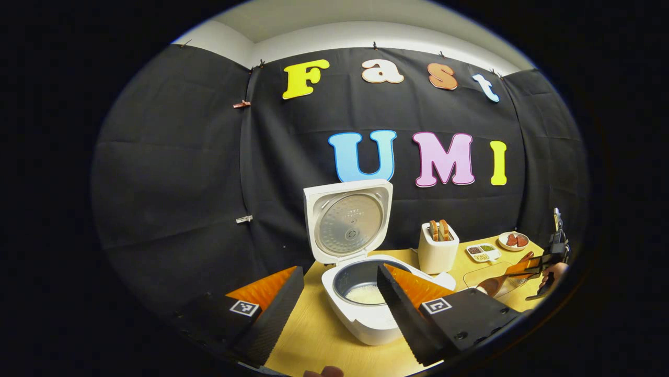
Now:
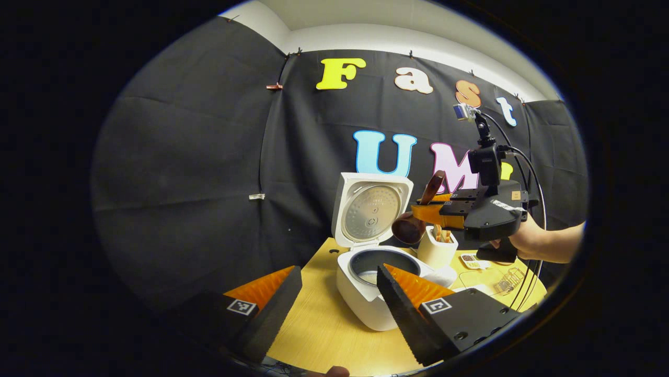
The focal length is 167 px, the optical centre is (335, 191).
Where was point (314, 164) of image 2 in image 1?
[294, 177]
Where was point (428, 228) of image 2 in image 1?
[425, 226]
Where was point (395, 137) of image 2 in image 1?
[372, 135]
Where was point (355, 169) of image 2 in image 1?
[336, 176]
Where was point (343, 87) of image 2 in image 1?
[310, 92]
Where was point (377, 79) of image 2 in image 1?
[343, 77]
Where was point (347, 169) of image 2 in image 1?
[328, 177]
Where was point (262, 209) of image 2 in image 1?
[252, 230]
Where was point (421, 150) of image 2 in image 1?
[403, 143]
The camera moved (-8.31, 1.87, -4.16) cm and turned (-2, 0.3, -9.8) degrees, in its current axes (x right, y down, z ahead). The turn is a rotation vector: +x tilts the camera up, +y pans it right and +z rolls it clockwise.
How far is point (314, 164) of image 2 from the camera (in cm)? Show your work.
In image 1: (294, 177)
Lens distortion: small
With the camera's turn undone = (294, 177) rotated by (2, -0.3, 9.8) degrees = (296, 164)
Shift in x = 296 - 314 = -18 px
Pixels from centre = 296 - 335 = -39 px
Depth = (focal length * move right - pixels from centre * move ahead) / shift = (167 * (-8.31) - (-39) * (-4.16)) / (-18) = (-1387.77 - 162.24) / (-18) = -1550.01 / (-18) = 86.1 cm
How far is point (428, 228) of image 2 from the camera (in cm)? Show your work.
In image 1: (425, 226)
Lens distortion: too large to triangulate
Depth by eye ~ 67.3 cm
